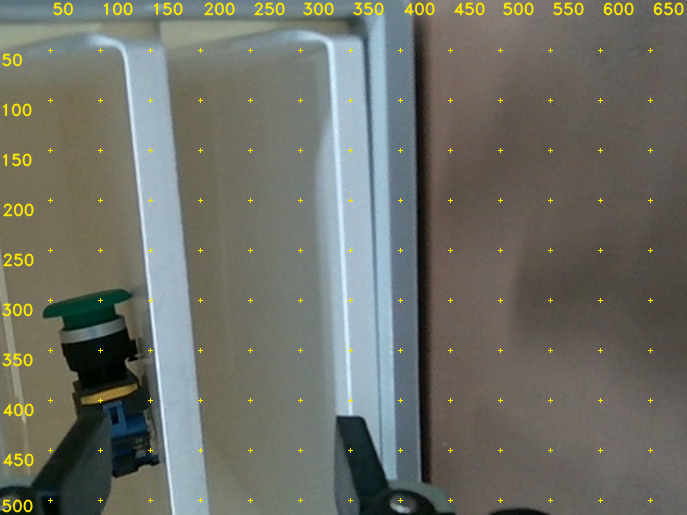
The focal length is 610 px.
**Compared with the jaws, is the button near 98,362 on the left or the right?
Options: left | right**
left

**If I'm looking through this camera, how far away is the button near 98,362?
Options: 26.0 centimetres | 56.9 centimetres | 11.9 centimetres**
26.0 centimetres

